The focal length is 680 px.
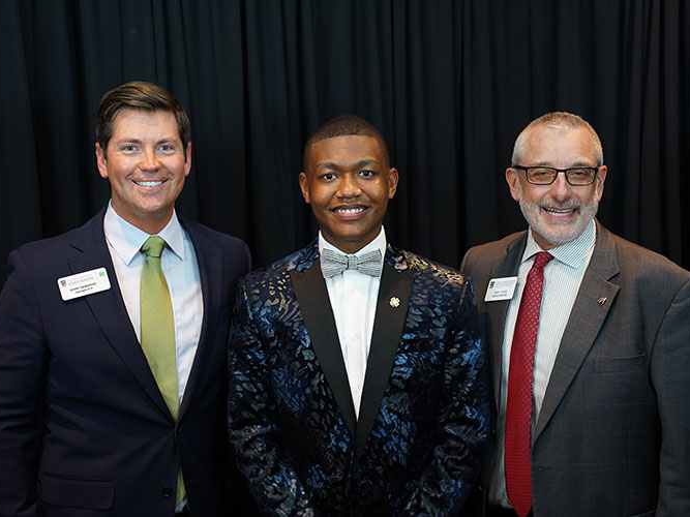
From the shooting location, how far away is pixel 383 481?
2.11 metres

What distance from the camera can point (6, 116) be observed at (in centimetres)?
270

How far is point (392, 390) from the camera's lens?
211cm

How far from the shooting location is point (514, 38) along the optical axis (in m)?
3.38

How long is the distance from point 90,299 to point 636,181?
8.46 feet

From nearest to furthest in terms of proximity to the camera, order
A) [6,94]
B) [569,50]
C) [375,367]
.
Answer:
[375,367] → [6,94] → [569,50]

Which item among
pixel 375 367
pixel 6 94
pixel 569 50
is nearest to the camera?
pixel 375 367

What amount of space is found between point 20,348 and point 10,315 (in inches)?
4.4

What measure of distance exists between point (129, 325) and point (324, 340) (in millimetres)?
642

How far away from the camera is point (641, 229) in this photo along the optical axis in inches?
132

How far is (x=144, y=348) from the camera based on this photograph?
2.24m

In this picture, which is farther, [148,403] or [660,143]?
[660,143]

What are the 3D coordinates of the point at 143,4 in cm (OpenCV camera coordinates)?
(-86, -108, 289)

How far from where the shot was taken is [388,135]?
10.8ft

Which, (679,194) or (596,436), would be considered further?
(679,194)

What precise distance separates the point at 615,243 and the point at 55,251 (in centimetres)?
192

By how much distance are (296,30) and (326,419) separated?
6.18 feet

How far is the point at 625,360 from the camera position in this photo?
2199mm

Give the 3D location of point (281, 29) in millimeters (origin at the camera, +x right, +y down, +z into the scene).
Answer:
(-285, -1034, 3072)

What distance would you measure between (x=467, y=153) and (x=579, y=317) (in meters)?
1.31

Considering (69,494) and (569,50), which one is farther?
(569,50)

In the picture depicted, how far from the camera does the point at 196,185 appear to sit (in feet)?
9.79

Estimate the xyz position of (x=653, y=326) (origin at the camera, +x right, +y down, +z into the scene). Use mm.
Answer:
(992, 218, 2200)
